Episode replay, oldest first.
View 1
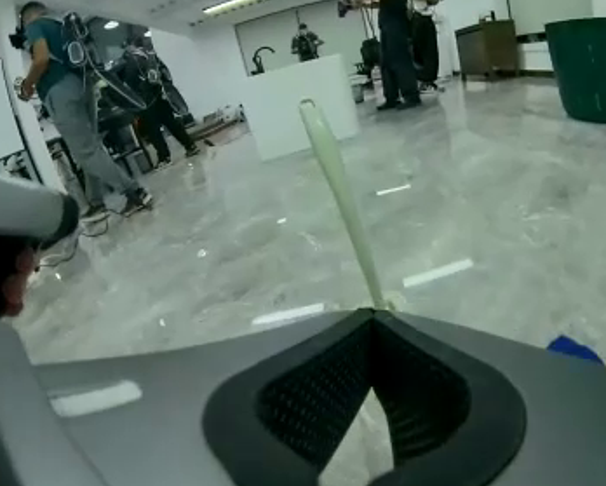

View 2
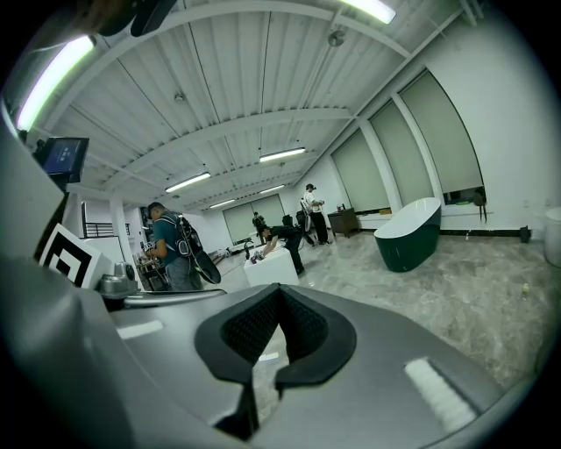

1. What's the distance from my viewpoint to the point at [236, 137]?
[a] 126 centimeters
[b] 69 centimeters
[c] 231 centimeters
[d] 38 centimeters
c
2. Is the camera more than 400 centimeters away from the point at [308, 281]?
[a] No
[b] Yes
a
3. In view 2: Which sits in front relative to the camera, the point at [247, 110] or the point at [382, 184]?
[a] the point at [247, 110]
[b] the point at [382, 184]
a
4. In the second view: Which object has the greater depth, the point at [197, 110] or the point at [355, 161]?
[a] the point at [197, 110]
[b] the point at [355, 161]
b
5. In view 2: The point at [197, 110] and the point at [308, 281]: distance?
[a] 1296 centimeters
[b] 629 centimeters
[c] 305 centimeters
c
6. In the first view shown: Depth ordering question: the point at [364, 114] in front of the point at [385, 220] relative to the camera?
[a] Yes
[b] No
b
